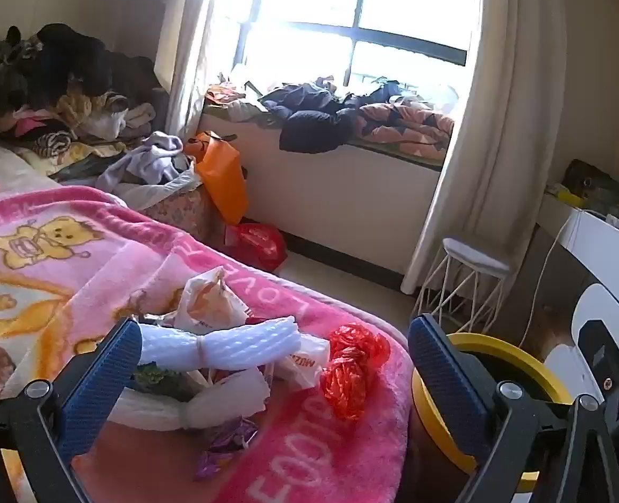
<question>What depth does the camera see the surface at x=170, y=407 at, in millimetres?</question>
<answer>217 millimetres</answer>
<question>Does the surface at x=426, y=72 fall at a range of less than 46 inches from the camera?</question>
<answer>No</answer>
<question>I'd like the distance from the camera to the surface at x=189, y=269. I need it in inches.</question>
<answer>18.1 inches</answer>
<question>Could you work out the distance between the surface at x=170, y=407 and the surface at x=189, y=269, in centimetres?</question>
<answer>27.0 centimetres</answer>
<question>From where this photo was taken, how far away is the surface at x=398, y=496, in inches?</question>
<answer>11.0 inches</answer>
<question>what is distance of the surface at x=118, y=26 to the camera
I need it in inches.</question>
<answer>70.9 inches</answer>
